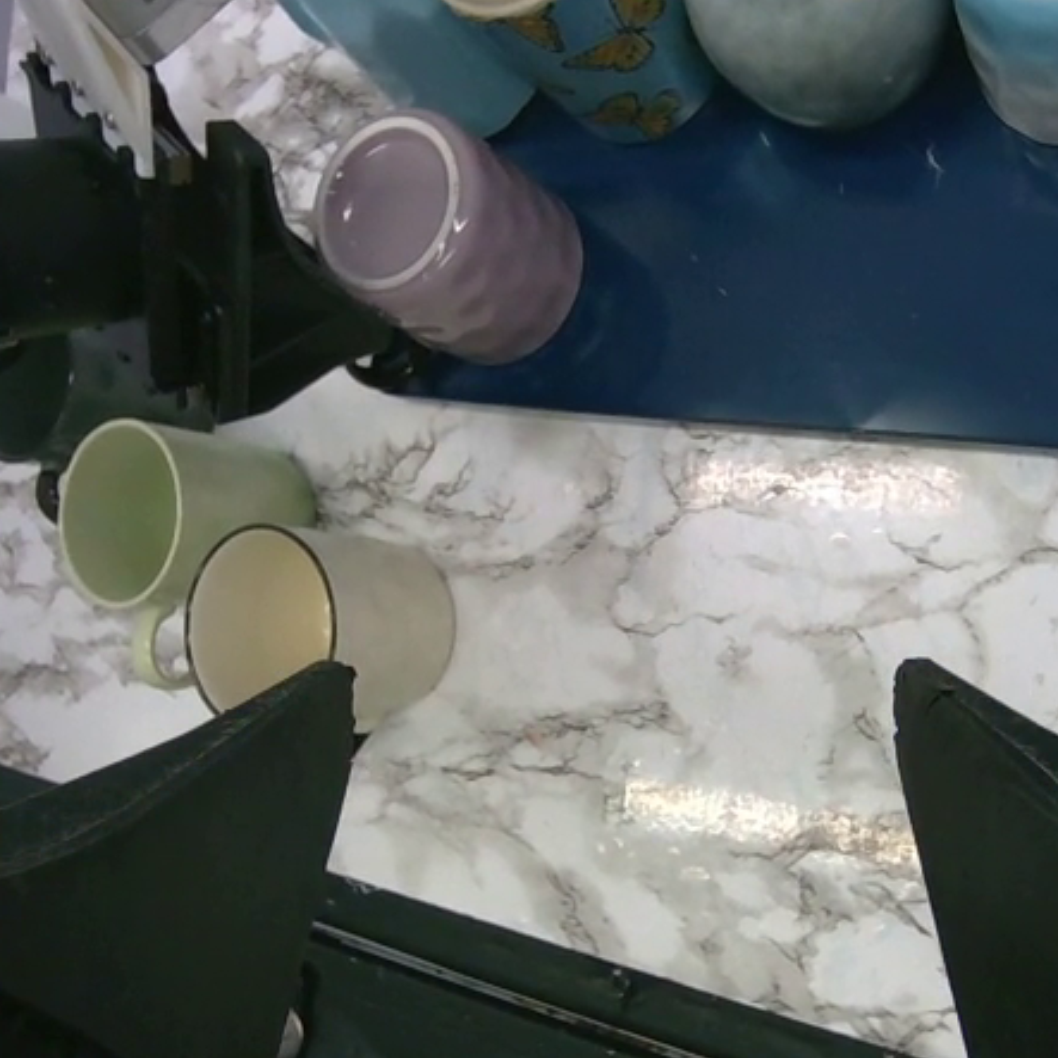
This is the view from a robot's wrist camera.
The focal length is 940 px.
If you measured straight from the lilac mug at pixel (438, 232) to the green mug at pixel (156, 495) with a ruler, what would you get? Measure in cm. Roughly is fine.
23cm
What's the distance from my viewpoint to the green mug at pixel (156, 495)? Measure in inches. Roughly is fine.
19in
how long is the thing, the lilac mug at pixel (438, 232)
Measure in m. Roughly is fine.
0.11m
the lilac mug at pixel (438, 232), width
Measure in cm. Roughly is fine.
8cm
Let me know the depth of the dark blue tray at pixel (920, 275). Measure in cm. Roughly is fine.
37cm
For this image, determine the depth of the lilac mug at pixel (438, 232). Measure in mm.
361mm
